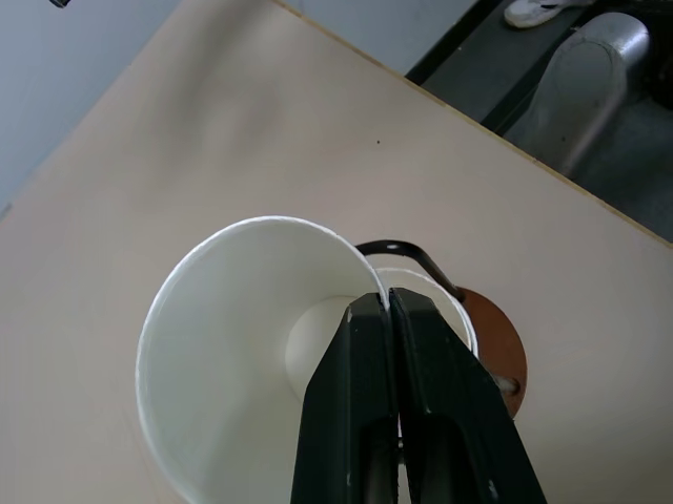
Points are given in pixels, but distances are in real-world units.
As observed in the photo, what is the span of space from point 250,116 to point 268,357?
310 millimetres

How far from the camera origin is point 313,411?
6.5 cm

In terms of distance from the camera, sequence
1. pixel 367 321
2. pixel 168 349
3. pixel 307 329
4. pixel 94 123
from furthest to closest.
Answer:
pixel 94 123, pixel 307 329, pixel 168 349, pixel 367 321

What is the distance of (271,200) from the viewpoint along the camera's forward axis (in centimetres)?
36.5

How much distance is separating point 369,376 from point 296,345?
100 millimetres

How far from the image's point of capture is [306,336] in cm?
16.2

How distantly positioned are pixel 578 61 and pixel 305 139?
11.65 inches

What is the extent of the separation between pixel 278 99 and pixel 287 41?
0.065 meters

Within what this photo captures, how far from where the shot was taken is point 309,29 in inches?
15.67

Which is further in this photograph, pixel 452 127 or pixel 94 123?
pixel 94 123

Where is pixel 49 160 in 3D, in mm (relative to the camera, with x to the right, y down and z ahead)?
(-393, -129, 561)

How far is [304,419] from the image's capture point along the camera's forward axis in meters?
0.065

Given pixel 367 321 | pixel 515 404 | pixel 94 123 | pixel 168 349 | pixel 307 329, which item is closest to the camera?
pixel 367 321

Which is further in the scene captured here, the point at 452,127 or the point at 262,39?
the point at 262,39

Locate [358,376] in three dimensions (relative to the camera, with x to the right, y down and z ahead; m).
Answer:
(0.003, 0.020, 0.066)

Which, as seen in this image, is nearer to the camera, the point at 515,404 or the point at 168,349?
the point at 168,349

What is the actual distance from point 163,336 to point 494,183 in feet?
0.806

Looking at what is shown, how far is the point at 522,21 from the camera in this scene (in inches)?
40.32

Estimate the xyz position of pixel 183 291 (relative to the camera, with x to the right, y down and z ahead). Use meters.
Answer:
(-0.041, 0.010, 0.112)

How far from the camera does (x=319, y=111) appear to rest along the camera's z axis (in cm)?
36.9

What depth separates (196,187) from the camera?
1.346ft

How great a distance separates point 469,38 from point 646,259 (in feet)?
3.403

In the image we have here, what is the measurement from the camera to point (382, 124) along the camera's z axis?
13.24 inches
